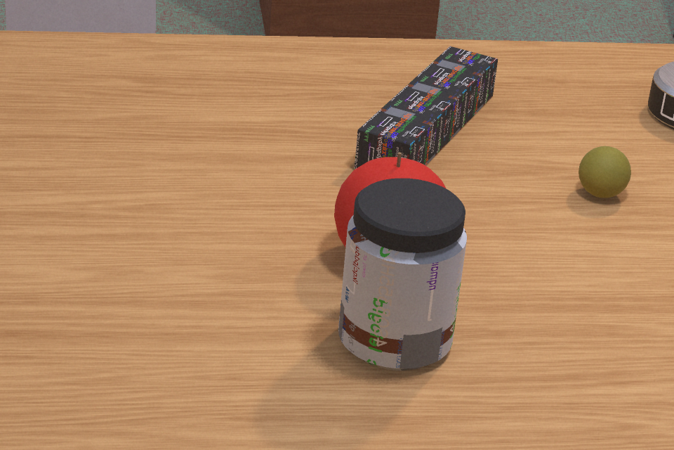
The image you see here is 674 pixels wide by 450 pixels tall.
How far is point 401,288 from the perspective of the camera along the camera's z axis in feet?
2.96

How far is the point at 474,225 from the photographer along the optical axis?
3.610 feet

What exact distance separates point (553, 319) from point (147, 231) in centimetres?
29.3

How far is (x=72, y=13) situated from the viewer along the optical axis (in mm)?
2336

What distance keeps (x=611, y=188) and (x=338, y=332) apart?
28.5cm

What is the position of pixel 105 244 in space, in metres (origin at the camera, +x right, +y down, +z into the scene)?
(-0.162, 0.014, 1.041)

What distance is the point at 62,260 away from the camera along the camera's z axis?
1020 millimetres

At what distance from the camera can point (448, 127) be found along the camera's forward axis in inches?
47.16

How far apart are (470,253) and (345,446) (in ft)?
0.79

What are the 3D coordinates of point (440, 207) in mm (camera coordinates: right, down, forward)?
(64, -11, 913)

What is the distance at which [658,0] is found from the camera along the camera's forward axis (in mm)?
3583

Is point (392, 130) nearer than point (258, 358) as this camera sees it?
No

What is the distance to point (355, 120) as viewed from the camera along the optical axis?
1231 millimetres

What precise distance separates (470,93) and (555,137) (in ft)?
0.26

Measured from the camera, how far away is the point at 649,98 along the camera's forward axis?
50.36 inches

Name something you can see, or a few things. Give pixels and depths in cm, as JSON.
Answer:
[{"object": "box", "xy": [429, 108], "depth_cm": 117.7}]

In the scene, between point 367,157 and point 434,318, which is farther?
point 367,157

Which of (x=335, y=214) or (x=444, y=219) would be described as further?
(x=335, y=214)
